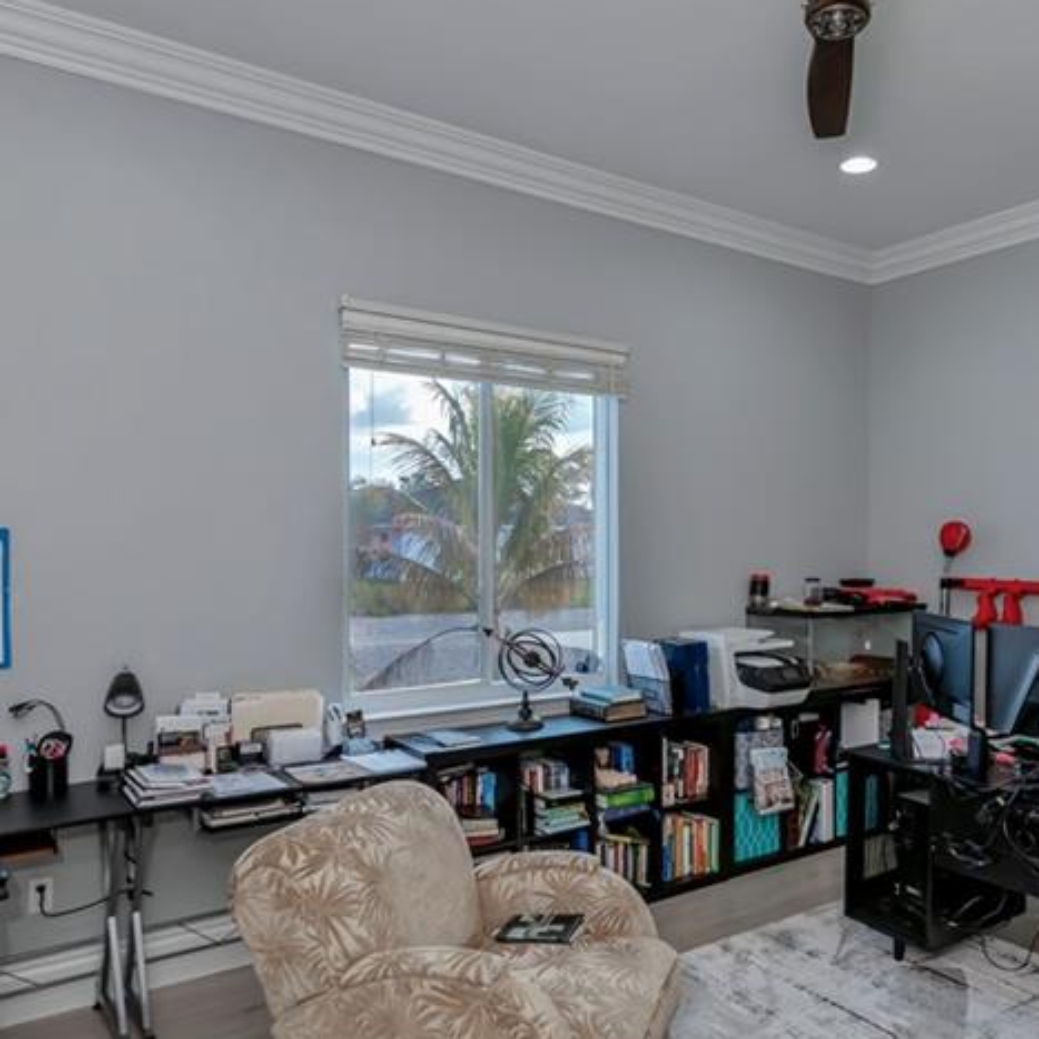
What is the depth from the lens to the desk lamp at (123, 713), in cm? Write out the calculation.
Edges: (142, 683), (118, 770)
True span parallel to the image plane ≈ 29.2 cm
Span in the image = √((142 − 118)² + (770 − 683)²) = 90 px
Focal length ≈ 890 px
Distance = focal length × true span / span in the image = 890 × 29.2 / 90 = 288.8 cm
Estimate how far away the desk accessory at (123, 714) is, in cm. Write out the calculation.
Edges: (140, 680), (116, 770)
True span parallel to the image plane ≈ 30.0 cm
Span in the image = √((140 − 116)² + (770 − 680)²) = 93 px
Distance = focal length × true span / span in the image = 890 × 30.0 / 93 = 287.1 cm
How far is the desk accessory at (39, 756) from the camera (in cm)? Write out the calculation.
Edges: (33, 698), (58, 800)
True span parallel to the image plane ≈ 32.2 cm
Span in the image = √((58 − 33)² + (800 − 698)²) = 105 px
Distance = focal length × true span / span in the image = 890 × 32.2 / 105 = 272.9 cm
